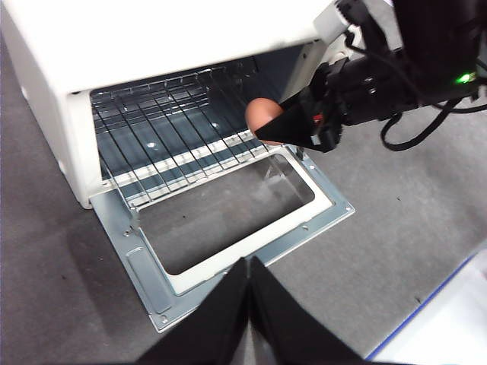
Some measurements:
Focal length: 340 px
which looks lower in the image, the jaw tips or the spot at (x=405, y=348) The spot at (x=405, y=348).
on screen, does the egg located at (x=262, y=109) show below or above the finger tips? Above.
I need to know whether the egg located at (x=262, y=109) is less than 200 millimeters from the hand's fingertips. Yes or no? No.
